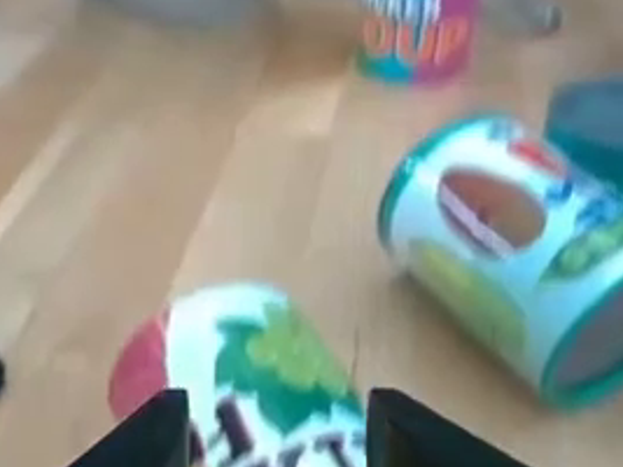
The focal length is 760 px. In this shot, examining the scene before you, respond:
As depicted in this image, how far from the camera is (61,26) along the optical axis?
0.489 meters

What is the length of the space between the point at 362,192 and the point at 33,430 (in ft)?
0.587

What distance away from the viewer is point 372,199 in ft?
1.123

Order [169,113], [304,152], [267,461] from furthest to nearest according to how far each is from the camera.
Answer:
1. [169,113]
2. [304,152]
3. [267,461]

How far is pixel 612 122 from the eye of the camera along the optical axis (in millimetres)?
340

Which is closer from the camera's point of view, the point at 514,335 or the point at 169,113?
the point at 514,335

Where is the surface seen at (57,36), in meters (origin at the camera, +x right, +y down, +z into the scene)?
(-0.165, -0.128, 0.478)

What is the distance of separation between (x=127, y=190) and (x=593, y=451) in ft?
0.714

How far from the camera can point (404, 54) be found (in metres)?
0.419

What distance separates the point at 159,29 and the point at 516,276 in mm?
331

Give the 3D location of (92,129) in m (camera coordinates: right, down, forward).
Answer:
(-0.114, -0.054, 0.385)

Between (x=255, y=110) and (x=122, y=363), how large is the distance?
229mm

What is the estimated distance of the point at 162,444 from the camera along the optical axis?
0.082 meters

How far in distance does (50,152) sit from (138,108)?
0.059 m

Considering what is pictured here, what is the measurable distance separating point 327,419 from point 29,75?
34.1 centimetres

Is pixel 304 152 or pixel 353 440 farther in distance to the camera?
pixel 304 152

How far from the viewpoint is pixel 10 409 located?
241 millimetres

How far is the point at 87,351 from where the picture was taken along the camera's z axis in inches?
10.35

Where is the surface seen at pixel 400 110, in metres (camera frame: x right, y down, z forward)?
(0.044, -0.063, 0.406)

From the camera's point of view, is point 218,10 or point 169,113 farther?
point 218,10

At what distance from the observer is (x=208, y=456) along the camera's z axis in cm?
16.4

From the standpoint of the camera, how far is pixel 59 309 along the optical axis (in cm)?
28.0

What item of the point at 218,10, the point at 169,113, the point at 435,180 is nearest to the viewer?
the point at 435,180
